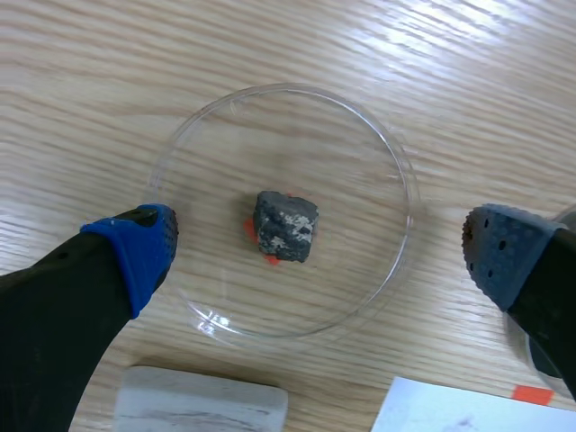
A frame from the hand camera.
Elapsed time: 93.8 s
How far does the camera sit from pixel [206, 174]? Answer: 0.121 m
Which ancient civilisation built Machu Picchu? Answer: Machu Picchu was built by the Inca.
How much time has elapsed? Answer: The elapsed time is 93.8 seconds.
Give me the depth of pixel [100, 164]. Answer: 0.117 m
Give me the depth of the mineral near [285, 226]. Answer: 0.112 m
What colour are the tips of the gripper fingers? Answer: The tips of the gripper fingers are blue.
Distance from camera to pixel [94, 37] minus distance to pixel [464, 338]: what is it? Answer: -0.041 m
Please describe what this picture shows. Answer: A dark, rough lump sits in a clear round dish on a wooden surface, between two black gripper fingers with blue tips.
